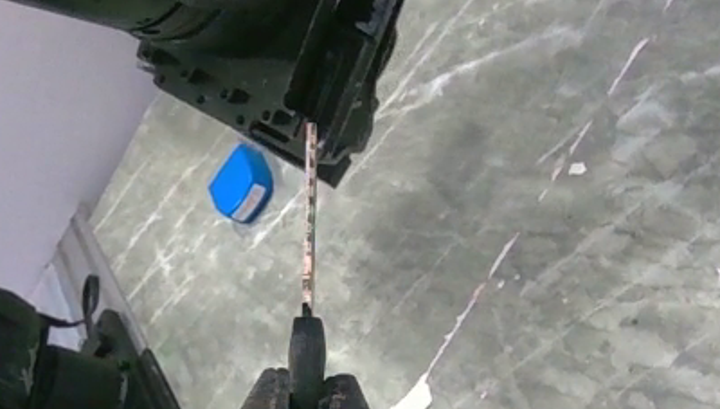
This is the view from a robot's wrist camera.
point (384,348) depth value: 39.0 centimetres
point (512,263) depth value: 35.2 centimetres
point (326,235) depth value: 46.8 centimetres
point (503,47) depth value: 41.7 centimetres
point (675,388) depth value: 27.2 centimetres
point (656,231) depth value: 30.5 centimetres
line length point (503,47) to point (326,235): 14.6 centimetres
